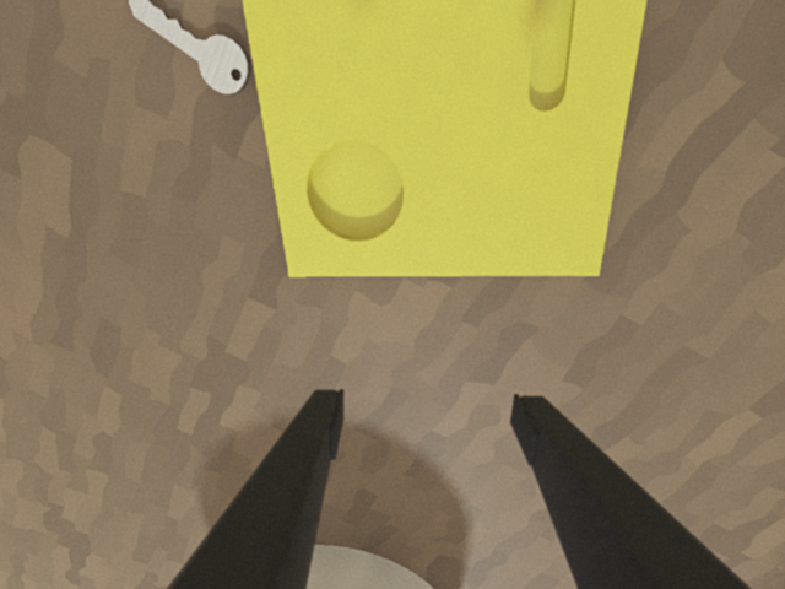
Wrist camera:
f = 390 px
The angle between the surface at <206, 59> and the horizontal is 1 deg.
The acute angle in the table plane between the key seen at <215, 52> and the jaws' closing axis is 23 deg.
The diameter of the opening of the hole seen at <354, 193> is 1.5 inches.
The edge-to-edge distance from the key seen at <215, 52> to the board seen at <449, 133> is 0.2 inches.
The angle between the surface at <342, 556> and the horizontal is 88 deg.
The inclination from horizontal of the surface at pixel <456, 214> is 0 deg.
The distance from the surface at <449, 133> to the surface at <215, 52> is 3.5 inches.
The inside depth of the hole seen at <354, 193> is 0.2 inches.
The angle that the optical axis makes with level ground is 65 deg.
